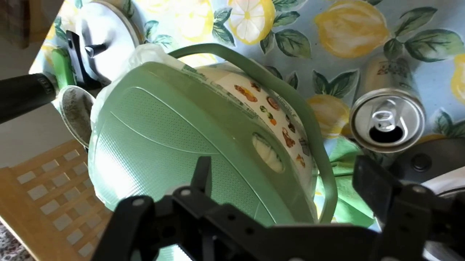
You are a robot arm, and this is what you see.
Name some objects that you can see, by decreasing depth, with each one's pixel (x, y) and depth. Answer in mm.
1. wooden lattice chair: [48, 201]; 852 mm
2. green plastic utensil: [61, 59]; 596 mm
3. black plastic utensil: [84, 81]; 554 mm
4. metal pot lid: [108, 38]; 499 mm
5. green cloth: [350, 208]; 399 mm
6. green plastic utensil: [150, 133]; 247 mm
7. silver soda can: [387, 115]; 207 mm

